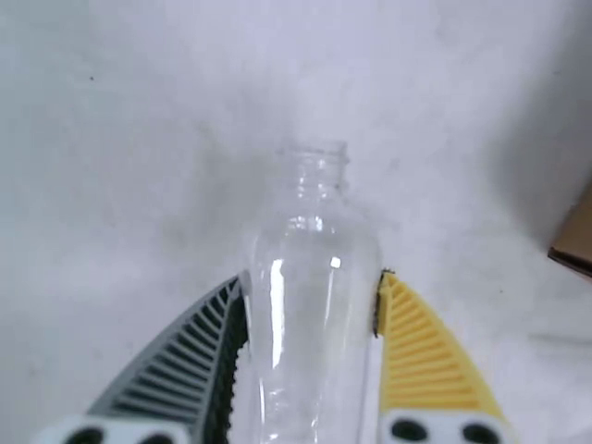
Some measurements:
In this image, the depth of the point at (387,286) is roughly 4.9 in.
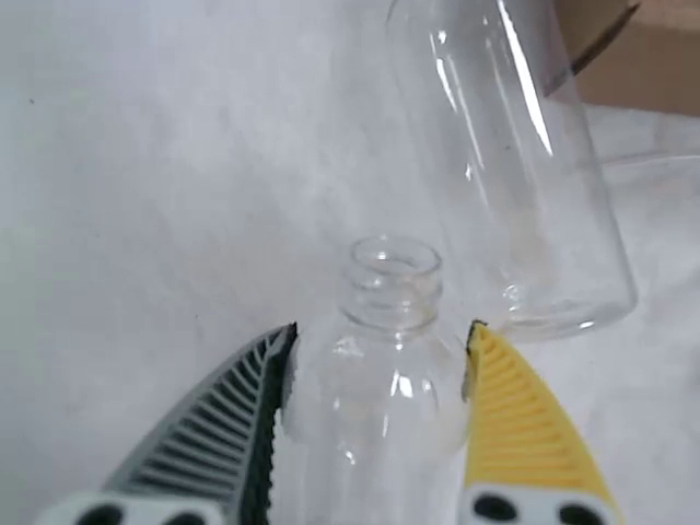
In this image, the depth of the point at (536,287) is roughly 6.0 in.
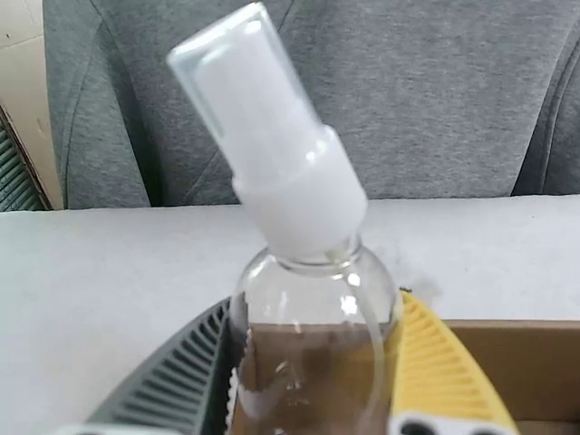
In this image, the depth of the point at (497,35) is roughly 10.4 in.
